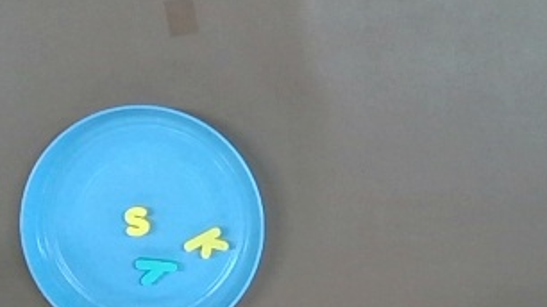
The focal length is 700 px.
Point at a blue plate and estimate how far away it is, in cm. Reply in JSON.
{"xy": [143, 211], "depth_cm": 57.6}
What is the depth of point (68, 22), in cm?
56.6
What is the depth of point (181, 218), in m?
0.578
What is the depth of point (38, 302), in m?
0.594
